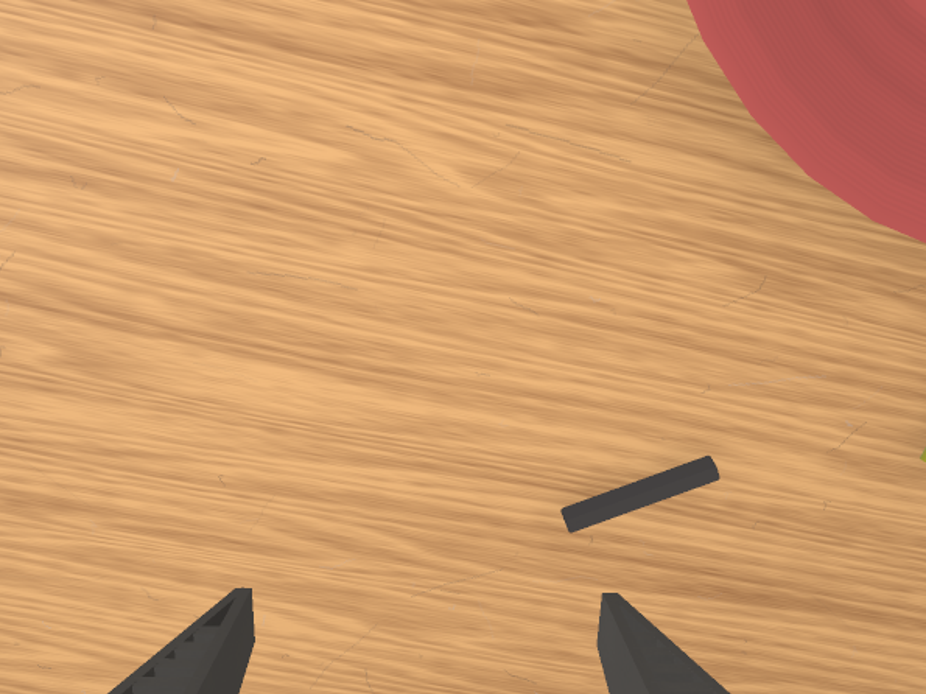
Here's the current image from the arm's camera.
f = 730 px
the driver bit distance from fingertips	66 millimeters.
fingertip centering move for the surface at (806,36)	Right by 81 millimeters, up by 123 millimeters.
the surface at (203,213) target offset from the fingertips	Left by 53 millimeters, up by 85 millimeters, forward by 38 millimeters.
the surface at (806,36) forward distance from tips along the gripper's pointing direction	28 millimeters.
